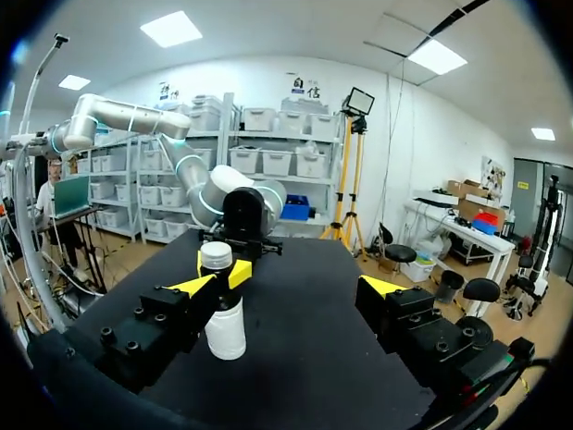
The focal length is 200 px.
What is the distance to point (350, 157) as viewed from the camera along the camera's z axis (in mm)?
2209

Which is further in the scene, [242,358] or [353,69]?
[353,69]

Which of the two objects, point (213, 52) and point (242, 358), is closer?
point (242, 358)

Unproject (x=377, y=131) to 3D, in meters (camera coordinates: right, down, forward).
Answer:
(1.170, -1.074, 2.163)

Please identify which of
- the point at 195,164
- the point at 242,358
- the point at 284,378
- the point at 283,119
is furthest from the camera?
the point at 283,119

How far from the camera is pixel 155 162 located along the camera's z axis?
1.810 meters

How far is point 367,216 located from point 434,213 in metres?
0.960

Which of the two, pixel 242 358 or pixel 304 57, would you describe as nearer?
pixel 242 358

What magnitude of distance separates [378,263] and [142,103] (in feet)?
13.872

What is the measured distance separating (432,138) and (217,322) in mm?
3214

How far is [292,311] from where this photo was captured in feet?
1.300

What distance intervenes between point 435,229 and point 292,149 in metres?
2.383

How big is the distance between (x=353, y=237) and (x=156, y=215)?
2.548 meters

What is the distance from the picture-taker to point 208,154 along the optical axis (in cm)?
174.8

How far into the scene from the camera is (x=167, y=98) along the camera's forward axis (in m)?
2.096

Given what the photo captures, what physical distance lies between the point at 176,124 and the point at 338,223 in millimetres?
1599

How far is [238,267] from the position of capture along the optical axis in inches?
9.50

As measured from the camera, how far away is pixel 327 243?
31.56 inches

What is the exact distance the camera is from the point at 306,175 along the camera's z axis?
1.828 m

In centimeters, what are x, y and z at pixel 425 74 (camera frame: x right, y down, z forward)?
(181.5, -183.8, 154.6)

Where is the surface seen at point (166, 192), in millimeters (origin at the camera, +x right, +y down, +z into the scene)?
(-1298, -234, 1808)

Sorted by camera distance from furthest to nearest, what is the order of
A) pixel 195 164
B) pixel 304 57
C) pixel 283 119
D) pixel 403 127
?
pixel 403 127 > pixel 304 57 > pixel 283 119 > pixel 195 164

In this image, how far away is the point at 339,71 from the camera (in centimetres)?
197.2
